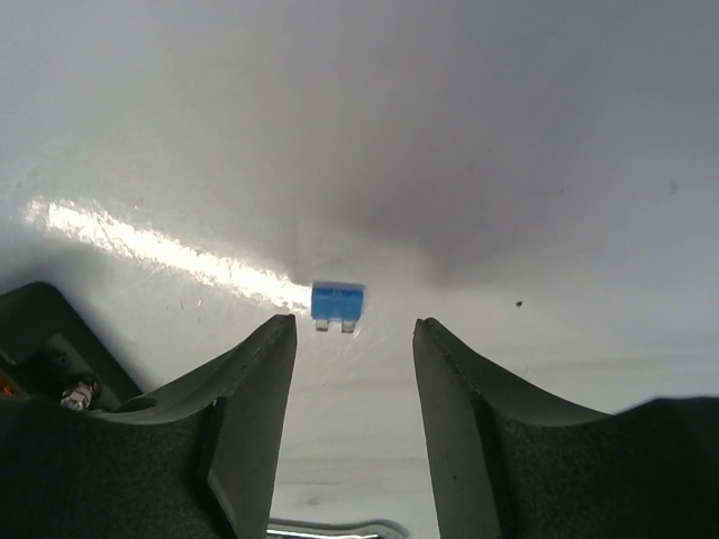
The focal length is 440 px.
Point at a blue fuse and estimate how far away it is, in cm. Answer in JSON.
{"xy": [338, 302], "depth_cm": 16.6}
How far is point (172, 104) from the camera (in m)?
0.134
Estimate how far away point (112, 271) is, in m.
0.161
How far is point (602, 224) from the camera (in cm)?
15.4
